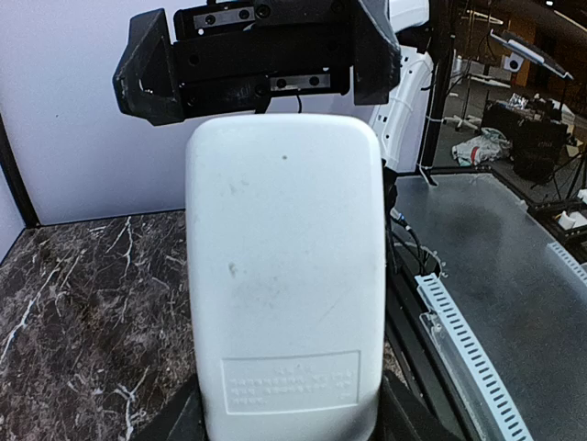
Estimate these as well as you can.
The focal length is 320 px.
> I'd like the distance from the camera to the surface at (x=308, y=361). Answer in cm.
8.0 cm
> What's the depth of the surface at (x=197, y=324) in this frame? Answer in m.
0.081 m
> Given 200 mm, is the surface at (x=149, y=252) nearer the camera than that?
No
